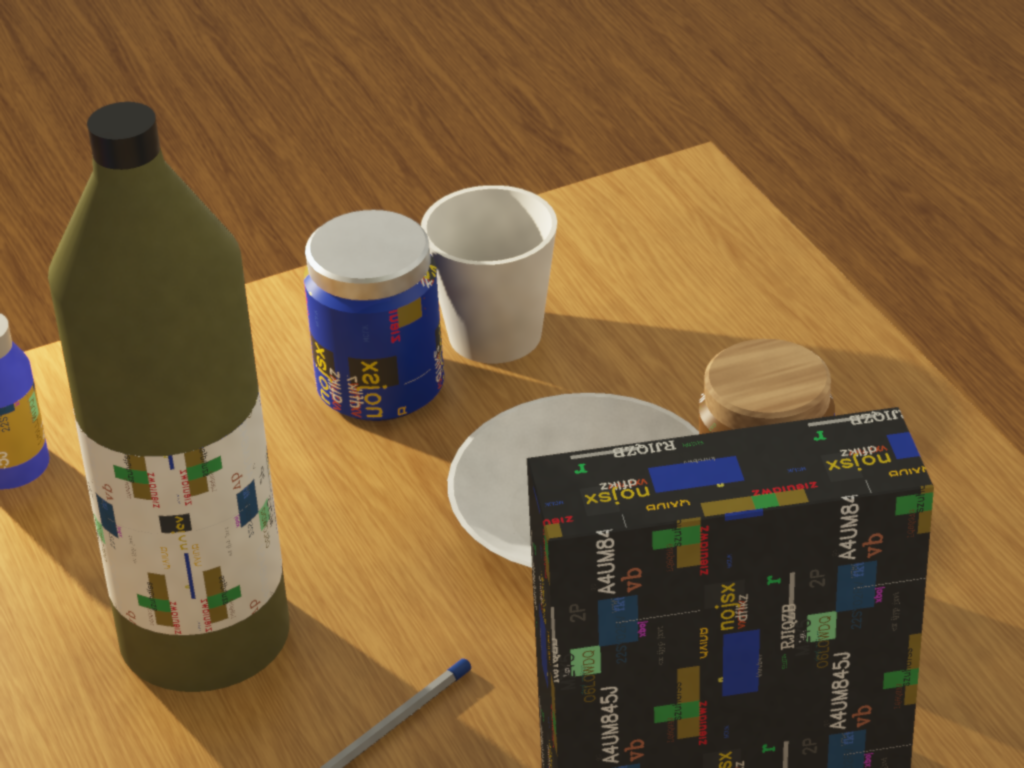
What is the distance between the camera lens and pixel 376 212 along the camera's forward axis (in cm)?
142.7

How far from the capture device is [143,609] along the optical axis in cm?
125.5

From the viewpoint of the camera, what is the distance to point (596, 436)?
55.47 inches

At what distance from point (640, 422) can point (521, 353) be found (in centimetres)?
10.7

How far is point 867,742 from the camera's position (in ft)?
3.83

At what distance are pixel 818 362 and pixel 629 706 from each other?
0.21m

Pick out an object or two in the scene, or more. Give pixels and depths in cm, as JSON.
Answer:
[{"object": "bottle", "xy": [169, 416], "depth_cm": 117.3}]

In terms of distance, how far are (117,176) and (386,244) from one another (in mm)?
299

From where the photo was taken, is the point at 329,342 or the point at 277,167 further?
the point at 277,167

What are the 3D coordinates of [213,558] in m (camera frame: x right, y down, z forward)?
(-0.143, 0.084, 1.233)

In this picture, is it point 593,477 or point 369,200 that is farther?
point 369,200

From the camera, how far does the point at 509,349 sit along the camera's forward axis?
147.3 cm

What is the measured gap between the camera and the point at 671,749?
45.17 inches

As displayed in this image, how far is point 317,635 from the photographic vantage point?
1.31 metres

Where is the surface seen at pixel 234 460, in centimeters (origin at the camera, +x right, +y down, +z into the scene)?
(-13.0, 3.6, 120.8)

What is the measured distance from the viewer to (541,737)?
1.20 m

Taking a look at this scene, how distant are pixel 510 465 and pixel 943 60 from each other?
79.10 inches
